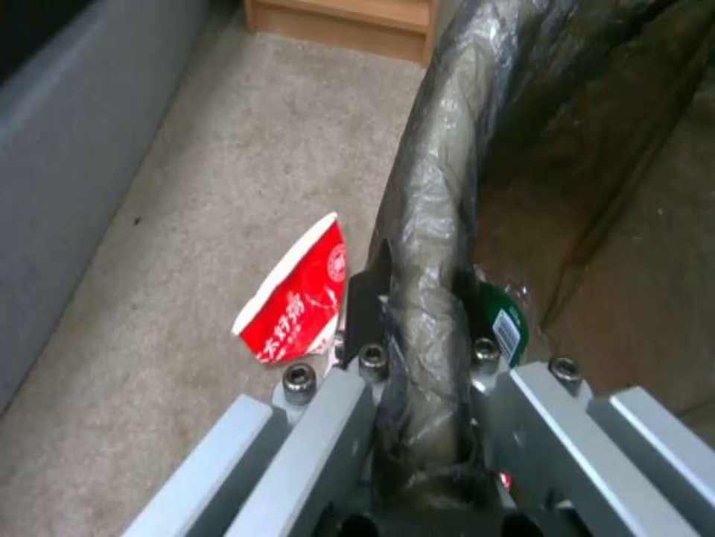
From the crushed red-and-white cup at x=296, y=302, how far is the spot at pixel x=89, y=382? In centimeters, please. 25.5 cm
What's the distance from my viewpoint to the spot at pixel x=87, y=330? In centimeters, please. 46.1 cm
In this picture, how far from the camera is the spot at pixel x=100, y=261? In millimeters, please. 510 mm
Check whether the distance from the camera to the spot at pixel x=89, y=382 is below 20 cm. no
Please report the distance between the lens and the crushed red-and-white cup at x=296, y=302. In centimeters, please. 45.3 cm
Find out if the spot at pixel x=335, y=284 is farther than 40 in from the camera no
